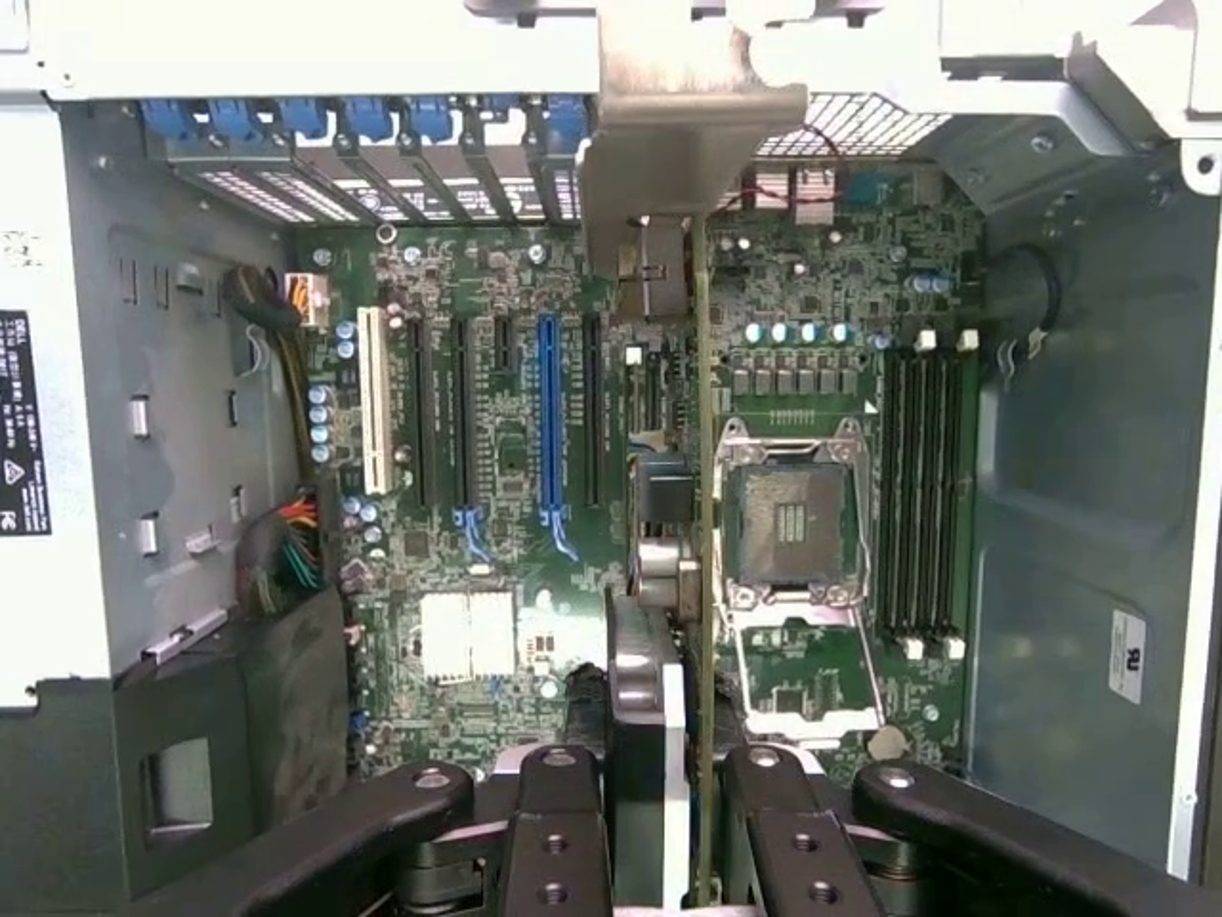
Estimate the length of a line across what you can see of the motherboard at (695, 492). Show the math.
Actual size ≈ 30.6 cm
Edge pixels: (345, 530), (973, 462)
Size in the image = √((973 - 345)² + (530 - 462)²) = 632 px
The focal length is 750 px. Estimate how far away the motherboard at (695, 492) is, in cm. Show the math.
Distance = focal length · actual size / size in the image = 750 · 30.6 / 632 = 36.3 cm
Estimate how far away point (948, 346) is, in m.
0.351
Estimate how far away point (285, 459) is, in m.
0.346
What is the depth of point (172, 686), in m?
0.235
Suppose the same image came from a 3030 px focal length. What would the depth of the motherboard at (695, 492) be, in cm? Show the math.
Distance = focal length · actual size / size in the image = 3030 · 30.6 / 632 = 146.7 cm
